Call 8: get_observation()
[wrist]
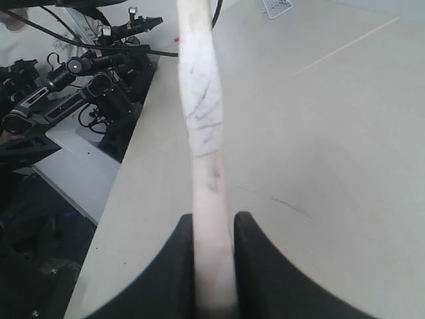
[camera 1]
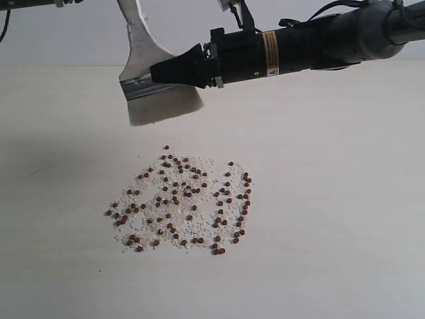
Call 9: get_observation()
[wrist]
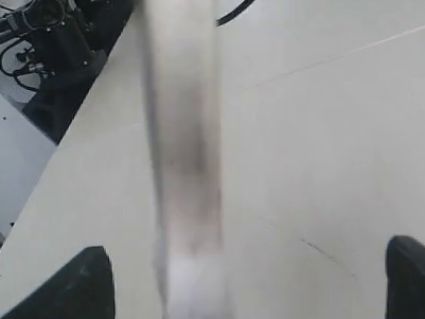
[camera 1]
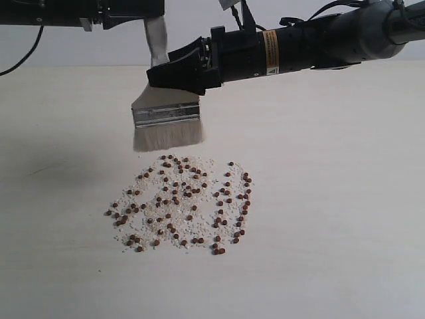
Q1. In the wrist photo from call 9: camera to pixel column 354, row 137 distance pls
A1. about 533 millimetres

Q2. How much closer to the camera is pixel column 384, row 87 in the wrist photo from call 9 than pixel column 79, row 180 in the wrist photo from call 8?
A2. 782 millimetres

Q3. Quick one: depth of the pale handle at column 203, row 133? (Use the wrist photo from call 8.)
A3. about 97 millimetres

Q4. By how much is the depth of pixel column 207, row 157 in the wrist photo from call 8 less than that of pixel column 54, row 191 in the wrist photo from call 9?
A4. 598 millimetres

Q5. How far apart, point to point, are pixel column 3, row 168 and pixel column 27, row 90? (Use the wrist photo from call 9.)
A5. about 220 millimetres

